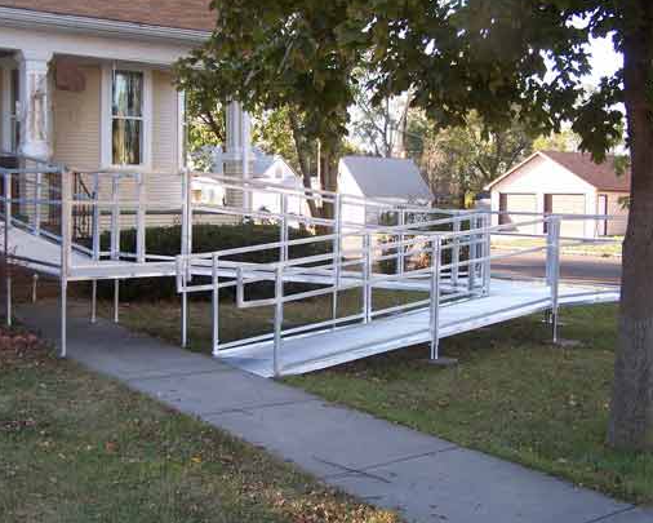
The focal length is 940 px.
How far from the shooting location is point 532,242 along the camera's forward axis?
44.0 metres

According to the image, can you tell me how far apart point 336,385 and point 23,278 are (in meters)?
4.71

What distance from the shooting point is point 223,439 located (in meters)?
6.58

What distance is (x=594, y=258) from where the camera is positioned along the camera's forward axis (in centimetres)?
3203

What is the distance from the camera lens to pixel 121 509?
528 cm

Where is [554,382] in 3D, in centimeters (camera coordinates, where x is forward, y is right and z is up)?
(907, 220, -117)

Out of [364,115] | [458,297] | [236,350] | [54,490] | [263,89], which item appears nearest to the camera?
[54,490]

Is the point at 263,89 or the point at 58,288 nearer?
the point at 263,89

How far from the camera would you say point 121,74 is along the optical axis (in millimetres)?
14991

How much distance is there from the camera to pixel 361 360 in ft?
32.8

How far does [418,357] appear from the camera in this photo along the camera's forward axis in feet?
33.6

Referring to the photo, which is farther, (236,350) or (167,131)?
(167,131)

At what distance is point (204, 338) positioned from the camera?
10.9 meters

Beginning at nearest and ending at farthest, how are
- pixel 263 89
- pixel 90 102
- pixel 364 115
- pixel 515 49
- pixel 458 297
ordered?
pixel 515 49 → pixel 263 89 → pixel 458 297 → pixel 90 102 → pixel 364 115

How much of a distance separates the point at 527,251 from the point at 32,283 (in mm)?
6539

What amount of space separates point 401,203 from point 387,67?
6.83 metres

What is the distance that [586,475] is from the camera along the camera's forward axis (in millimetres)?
6236

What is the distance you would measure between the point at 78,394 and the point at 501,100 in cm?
424

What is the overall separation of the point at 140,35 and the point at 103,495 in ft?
31.6

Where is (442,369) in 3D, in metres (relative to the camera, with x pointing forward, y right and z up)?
(9.54, 1.17, -1.10)

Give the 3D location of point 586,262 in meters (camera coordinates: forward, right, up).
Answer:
(29.82, 8.26, -0.04)

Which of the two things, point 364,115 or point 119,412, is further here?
point 364,115

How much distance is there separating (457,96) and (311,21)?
1.54m
